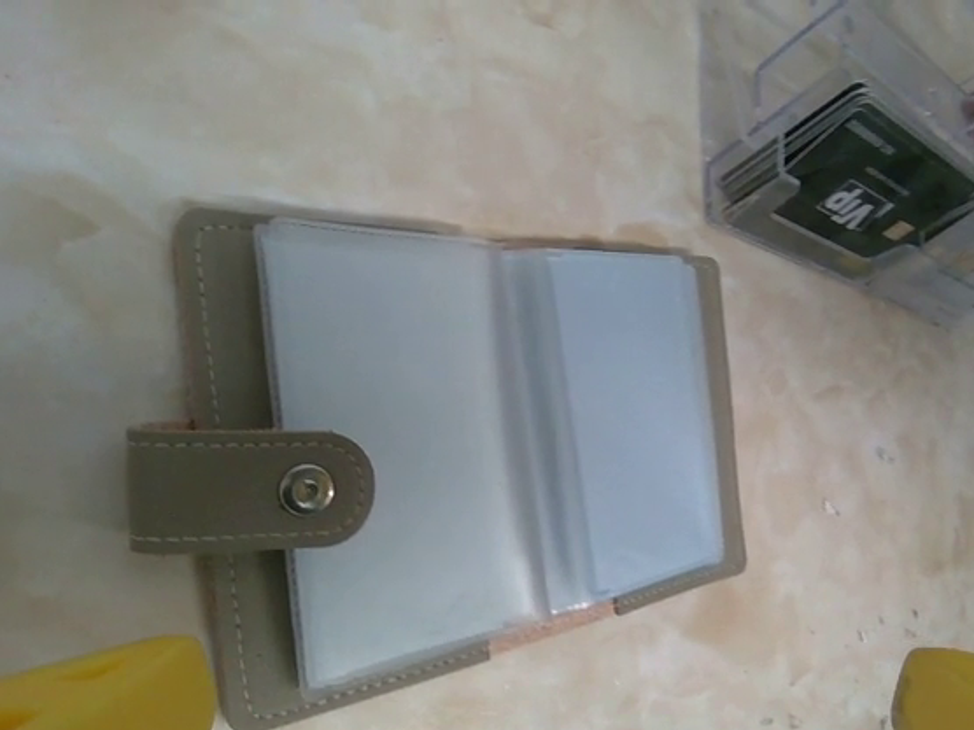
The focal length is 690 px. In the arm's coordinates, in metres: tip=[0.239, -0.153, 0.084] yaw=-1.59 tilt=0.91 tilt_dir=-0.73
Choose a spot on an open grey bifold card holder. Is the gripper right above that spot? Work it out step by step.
Open grey bifold card holder: at (438, 440)
Going straight down, the gripper lands at: (361, 636)
Error right in the picture: about 0.016 m
Error up in the picture: about 0.042 m
Picture right, in the arm's axes = (cos(yaw), sin(yaw)) = (cos(-1.59), sin(-1.59)) = (-0.019, -1.000)
Picture up, in the arm's axes = (-sin(yaw), cos(yaw)) = (1.000, -0.019)
Move = error right * picture right + error up * picture up = 0.016 * (-0.019, -1.000) + 0.042 * (1.000, -0.019) = (0.042, -0.017) m
Target = tip + move = (0.239, -0.153) + (0.042, -0.017) = (0.281, -0.170) m
Distance to move = sqrt(0.042^2 + (-0.017)^2) = 0.045 m
Lined up (within 0.02 m)? 0.045 >= 0.02, so no
